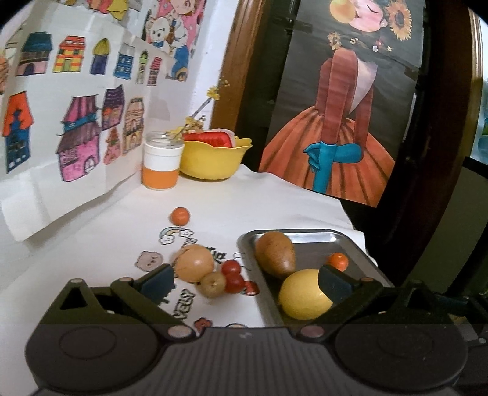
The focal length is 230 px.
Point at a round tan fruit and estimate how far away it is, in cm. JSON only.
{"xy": [195, 263], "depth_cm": 24.0}
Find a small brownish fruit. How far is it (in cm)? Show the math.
Location: (213, 284)
Edges: (207, 274), (217, 297)
Apparent size = √((217 - 207)² + (297 - 274)²) = 25 px
Real size ≈ 2.6 cm
Distance from the camera = focal length · real size / apparent size = 230 · 2.6 / 25 = 23.9 cm
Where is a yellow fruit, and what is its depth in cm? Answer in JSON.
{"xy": [305, 294], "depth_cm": 21.2}
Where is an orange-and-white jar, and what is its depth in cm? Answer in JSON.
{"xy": [160, 166], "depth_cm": 41.5}
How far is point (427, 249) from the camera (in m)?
0.684
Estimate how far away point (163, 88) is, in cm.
41.8
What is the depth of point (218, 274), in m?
0.236
